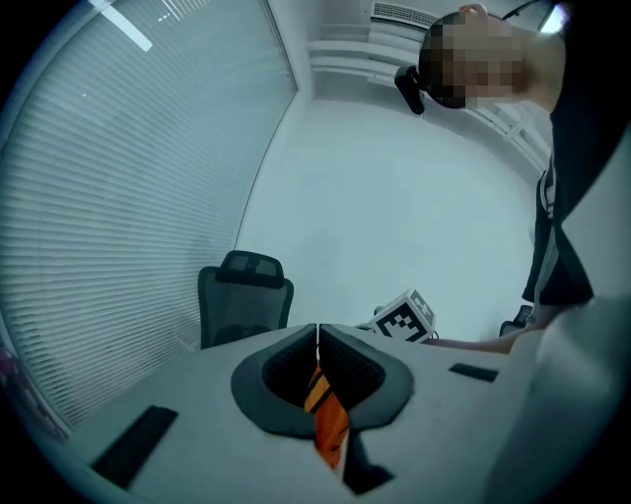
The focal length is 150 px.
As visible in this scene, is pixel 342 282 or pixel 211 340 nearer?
pixel 211 340

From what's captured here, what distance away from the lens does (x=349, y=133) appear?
1.029 meters

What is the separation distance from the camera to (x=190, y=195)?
513mm

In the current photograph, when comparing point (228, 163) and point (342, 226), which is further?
point (342, 226)

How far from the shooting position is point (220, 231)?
2.487 feet

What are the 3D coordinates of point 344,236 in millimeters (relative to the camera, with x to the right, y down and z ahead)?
(182, -94, 943)

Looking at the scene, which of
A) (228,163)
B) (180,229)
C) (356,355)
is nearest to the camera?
(356,355)

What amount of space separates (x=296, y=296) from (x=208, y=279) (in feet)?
1.690

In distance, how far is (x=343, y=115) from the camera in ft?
3.466

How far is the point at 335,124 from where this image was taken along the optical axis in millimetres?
1037

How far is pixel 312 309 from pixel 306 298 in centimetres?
8.1

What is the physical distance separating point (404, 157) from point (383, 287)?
1.045m

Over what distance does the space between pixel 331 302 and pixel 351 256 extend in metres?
0.322

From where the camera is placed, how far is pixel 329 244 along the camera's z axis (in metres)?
0.940

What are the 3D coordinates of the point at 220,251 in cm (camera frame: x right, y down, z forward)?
(-56.7, 0.1, 79.2)

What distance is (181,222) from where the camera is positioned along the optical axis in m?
0.511

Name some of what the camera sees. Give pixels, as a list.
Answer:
- bag [330,423]

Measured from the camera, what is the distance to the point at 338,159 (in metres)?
0.996
